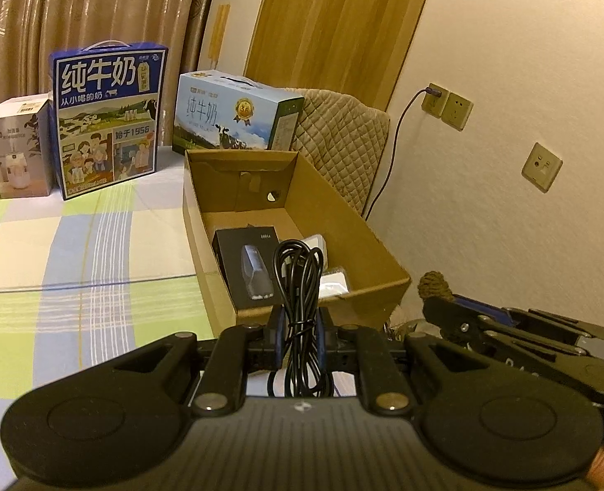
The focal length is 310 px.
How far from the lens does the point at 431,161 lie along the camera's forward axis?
0.82 meters

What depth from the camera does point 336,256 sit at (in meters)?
0.48

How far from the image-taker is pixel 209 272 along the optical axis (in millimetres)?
317

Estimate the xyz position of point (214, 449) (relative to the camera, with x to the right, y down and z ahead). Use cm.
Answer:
(-1.6, 3.7, 4.6)

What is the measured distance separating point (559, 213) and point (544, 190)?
0.07 m

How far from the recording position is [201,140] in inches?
25.78

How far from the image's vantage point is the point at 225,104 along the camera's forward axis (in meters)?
0.58

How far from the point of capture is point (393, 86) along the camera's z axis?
885mm

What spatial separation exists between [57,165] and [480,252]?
0.98 metres

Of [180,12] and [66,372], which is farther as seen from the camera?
[180,12]

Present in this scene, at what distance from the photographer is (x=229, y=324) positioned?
26.5 cm

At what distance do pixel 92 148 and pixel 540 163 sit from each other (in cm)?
93.4

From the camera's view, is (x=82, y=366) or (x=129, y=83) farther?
(x=129, y=83)

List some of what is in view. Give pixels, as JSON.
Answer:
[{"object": "black cable", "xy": [298, 274]}]

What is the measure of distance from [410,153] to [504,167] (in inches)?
12.85

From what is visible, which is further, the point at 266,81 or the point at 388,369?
the point at 266,81

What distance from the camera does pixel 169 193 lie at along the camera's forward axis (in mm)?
569

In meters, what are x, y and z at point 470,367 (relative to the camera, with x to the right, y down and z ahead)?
(0.048, 0.035, 0.074)
